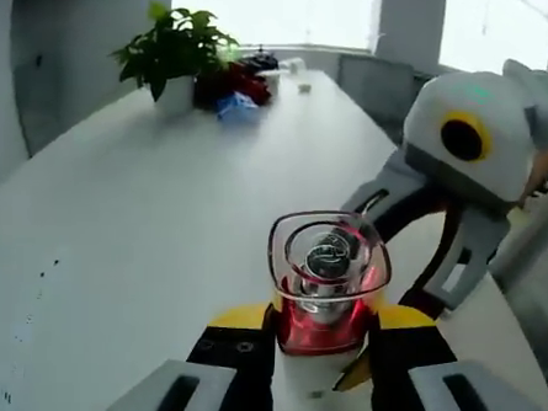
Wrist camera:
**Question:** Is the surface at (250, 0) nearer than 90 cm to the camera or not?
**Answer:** No.

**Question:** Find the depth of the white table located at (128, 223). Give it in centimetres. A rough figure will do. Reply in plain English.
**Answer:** 35 cm or so.

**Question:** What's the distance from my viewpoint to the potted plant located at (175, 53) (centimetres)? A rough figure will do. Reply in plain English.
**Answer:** Depth: 60 cm.

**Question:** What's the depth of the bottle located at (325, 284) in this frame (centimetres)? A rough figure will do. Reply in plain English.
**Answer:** Estimated at 9 cm.

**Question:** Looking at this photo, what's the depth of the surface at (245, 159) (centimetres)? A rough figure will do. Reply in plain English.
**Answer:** Approximately 49 cm.

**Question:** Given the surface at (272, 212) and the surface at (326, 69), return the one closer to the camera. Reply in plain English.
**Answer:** Pretty sure it's the surface at (272, 212).

